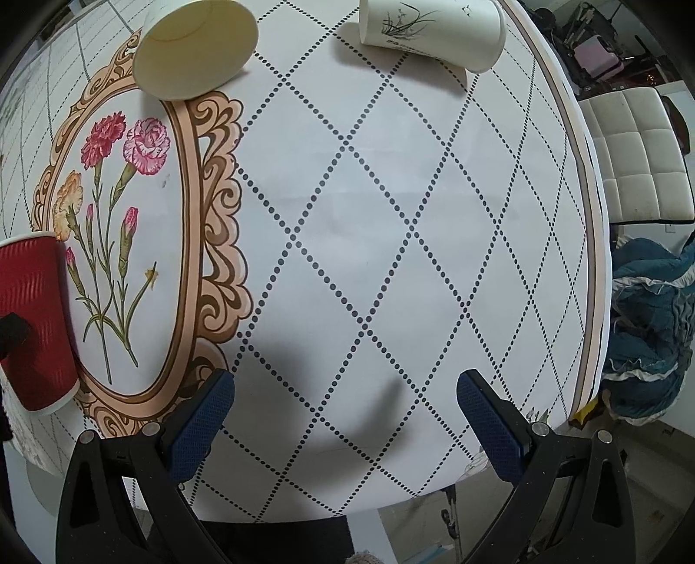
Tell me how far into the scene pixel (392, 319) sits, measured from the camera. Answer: 6.2 in
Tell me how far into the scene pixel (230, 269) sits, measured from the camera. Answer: 5.4 in
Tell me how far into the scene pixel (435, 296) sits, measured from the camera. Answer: 6.3 in
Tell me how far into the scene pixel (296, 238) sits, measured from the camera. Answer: 5.6 in
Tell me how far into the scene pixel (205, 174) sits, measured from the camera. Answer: 5.0 in
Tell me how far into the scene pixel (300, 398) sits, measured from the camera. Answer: 6.0 in
